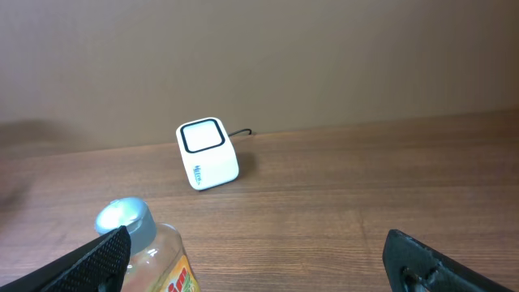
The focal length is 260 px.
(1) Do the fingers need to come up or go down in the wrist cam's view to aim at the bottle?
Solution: down
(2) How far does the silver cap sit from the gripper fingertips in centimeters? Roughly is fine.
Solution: 10 centimeters
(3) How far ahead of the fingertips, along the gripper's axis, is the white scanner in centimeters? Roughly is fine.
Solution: 33 centimeters
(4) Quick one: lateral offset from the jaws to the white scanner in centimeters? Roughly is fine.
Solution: left by 9 centimeters
